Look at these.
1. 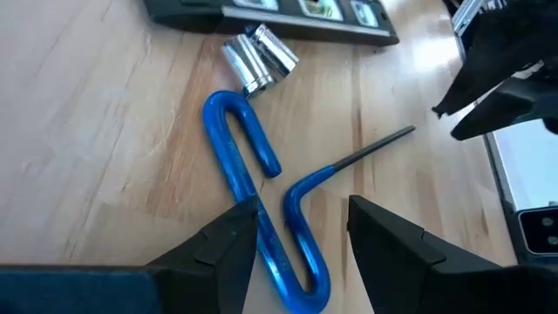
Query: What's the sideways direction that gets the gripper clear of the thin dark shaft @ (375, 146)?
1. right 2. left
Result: 2
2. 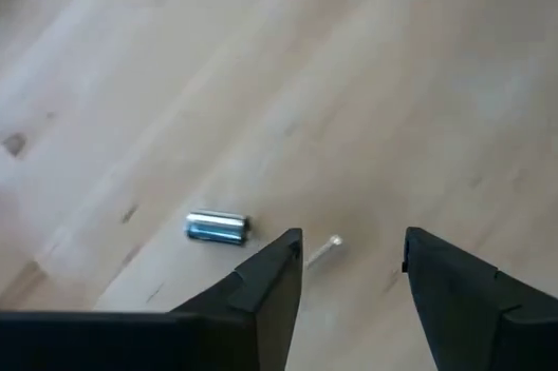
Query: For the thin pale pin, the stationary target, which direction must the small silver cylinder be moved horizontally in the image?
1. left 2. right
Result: 2
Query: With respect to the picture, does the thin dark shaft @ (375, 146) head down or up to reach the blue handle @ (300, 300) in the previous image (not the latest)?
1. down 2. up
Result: 1
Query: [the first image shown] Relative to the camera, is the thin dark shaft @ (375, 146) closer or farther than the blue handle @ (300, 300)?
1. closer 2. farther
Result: 2
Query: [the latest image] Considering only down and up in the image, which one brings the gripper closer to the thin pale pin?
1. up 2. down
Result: 2
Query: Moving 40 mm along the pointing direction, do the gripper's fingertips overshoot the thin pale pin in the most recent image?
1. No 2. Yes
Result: 1
